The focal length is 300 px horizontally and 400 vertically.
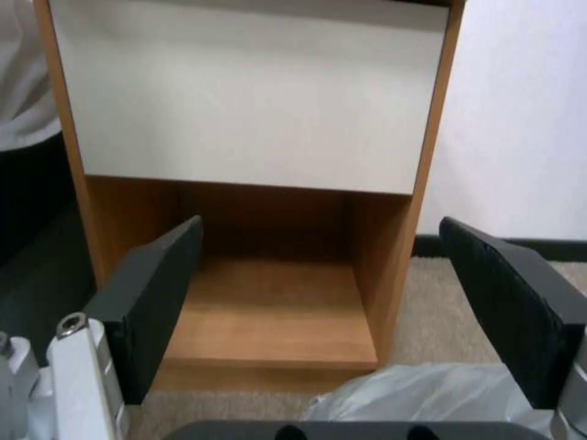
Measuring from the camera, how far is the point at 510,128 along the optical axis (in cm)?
67.3

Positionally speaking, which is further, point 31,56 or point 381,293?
point 381,293

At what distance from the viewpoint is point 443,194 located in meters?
0.727

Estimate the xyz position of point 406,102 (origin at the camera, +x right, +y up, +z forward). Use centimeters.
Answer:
(11.3, 8.8, 30.6)

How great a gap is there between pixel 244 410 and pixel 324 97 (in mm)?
370

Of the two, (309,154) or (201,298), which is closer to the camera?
(309,154)

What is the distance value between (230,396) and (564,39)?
2.694ft

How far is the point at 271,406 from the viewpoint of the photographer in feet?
1.542

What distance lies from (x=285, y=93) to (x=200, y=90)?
0.083 m

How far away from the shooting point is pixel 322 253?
2.160ft

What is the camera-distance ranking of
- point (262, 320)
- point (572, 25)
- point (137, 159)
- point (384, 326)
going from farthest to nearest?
point (572, 25)
point (262, 320)
point (384, 326)
point (137, 159)

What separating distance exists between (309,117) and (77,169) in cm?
24.6

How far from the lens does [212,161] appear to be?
31.8 centimetres

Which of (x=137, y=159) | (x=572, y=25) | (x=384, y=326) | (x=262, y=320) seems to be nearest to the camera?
(x=137, y=159)

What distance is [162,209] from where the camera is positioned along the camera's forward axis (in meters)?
0.542

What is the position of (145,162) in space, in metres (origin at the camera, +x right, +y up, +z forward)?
(-0.158, 0.044, 0.314)

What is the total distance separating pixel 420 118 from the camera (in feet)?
1.025

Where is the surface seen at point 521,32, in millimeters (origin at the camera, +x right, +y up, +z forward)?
(454, 281, 603)

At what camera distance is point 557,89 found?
2.127 feet

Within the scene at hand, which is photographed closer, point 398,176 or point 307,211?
point 398,176

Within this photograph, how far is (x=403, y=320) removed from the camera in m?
0.661

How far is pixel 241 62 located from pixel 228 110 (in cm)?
3.7

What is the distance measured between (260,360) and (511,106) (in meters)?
0.660
